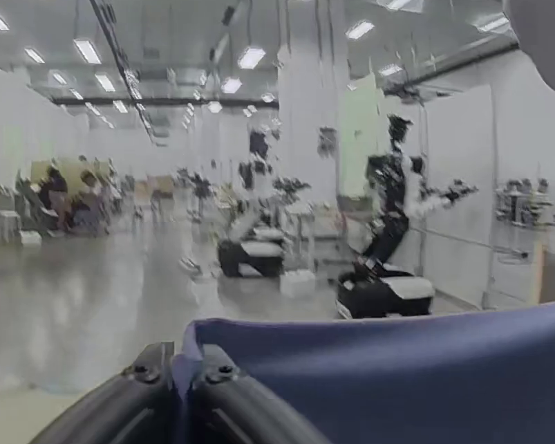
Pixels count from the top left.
Q1. is the camera less than 1000 centimeters away from the spot at (332, 60)
A1. Yes

Q2. Checking: how far is the spot at (108, 353) from my camera right now? A rough figure will do. Use a full sentence.
A2. The depth at the spot at (108, 353) is 223 centimeters.

Q3. What is the depth value of the spot at (476, 17)? A rough figure will do. Use a full sentence.
A3. The spot at (476, 17) appears at a camera distance of 798 centimeters.

Q4. Let me check the distance from the spot at (341, 205) to the spot at (61, 391). A rough figure will do. Use a full sentence.
A4. The segment joining the spot at (341, 205) and the spot at (61, 391) has a length of 353 centimeters.

Q5. What's the z-distance of the spot at (57, 87) from the camera? A rough figure will do. Use a full sentence.
A5. The spot at (57, 87) has a depth from the camera of 706 centimeters.

Q6. When you look at this picture and think about how far things are from the camera, which would you say is nearer, the spot at (341, 205) or the spot at (61, 391)? Use a full sentence.
A6. Between the spot at (341, 205) and the spot at (61, 391), the one that comes first in depth is the spot at (61, 391).

Q7. what is distance of the spot at (266, 306) to the camera
A rough figure will do. Use a full sentence.
A7. From the lens, the spot at (266, 306) is about 340 centimeters away.

